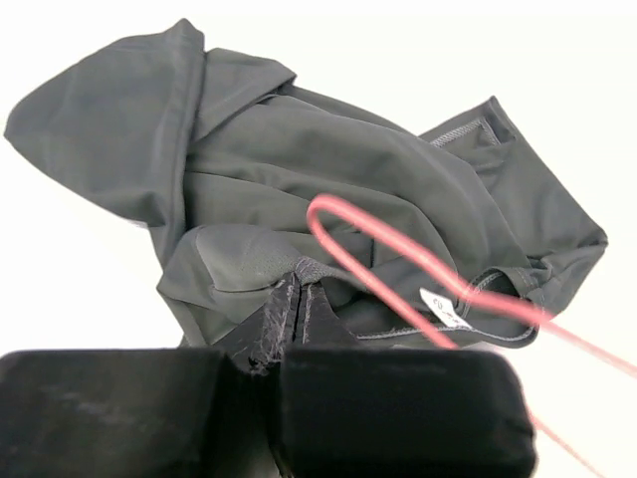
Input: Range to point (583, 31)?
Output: The scene depth at point (583, 31) is 38.4 cm.
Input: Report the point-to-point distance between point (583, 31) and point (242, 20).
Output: The real-world distance between point (583, 31) and point (242, 20) is approximately 33.4 cm.
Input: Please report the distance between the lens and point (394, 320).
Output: Seen from the camera, point (394, 320) lies at a depth of 26.6 cm.
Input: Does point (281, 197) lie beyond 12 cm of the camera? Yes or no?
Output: Yes.
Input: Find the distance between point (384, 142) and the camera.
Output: Point (384, 142) is at a depth of 29.5 cm.
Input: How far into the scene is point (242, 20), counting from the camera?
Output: Looking through the camera, point (242, 20) is about 35.1 cm away.
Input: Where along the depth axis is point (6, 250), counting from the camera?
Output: Point (6, 250) appears at a camera distance of 28.3 cm.
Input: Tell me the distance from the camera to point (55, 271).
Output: The camera's distance to point (55, 271) comes out to 28.2 cm.
